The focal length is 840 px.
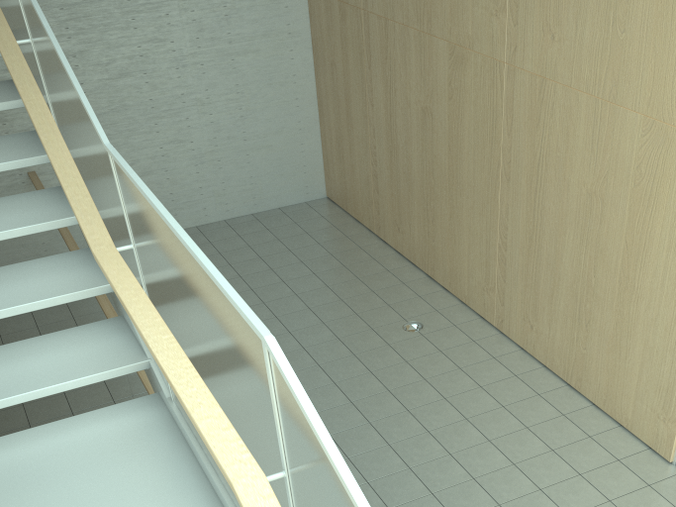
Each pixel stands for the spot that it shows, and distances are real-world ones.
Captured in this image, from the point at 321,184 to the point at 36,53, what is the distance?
6.16 metres

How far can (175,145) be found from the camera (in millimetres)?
9612

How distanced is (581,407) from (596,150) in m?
1.77

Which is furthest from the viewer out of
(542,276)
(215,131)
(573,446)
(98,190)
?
(215,131)

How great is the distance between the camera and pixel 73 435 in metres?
3.54

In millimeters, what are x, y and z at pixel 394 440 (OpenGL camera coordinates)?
(393, -1282, -5985)

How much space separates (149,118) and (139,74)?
39cm

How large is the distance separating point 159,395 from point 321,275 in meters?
4.88

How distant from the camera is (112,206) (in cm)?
355

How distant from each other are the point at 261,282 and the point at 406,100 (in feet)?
6.84

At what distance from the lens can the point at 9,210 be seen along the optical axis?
4.60 m

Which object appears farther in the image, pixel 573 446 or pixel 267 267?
pixel 267 267

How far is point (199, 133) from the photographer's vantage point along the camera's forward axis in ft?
31.8

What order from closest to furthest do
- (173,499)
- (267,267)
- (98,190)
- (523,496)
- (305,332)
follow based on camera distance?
(173,499)
(98,190)
(523,496)
(305,332)
(267,267)

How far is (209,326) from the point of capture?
8.01 feet

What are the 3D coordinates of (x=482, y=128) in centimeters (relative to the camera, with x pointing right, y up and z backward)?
(111, 91, -702)

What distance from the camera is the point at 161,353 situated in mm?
2472

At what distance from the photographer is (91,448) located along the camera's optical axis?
3.44 meters

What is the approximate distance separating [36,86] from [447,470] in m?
3.28

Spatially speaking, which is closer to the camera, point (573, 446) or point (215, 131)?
point (573, 446)

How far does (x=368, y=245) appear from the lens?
9182mm

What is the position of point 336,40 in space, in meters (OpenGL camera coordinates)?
(0.01, 1.94, -9.28)

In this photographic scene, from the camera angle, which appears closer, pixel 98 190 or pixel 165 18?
pixel 98 190
